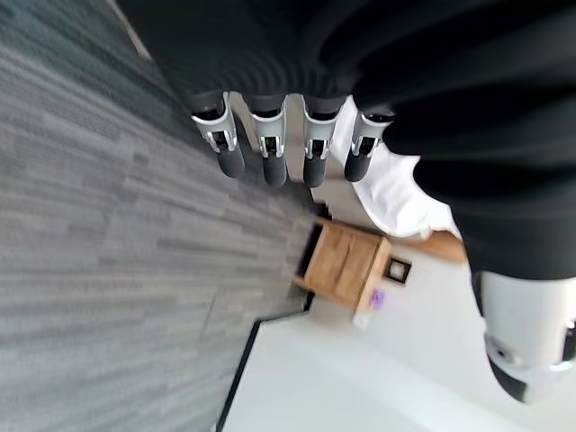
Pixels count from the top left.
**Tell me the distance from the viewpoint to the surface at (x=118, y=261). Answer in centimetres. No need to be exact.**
roughly 67 cm

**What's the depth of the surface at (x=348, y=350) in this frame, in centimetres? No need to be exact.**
roughly 137 cm

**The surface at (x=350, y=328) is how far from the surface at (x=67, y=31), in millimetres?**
roughly 1556 mm

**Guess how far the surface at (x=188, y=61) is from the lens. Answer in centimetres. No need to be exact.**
roughly 7 cm

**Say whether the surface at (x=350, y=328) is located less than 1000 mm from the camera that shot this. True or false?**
false

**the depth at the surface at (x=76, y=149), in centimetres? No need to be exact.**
roughly 53 cm

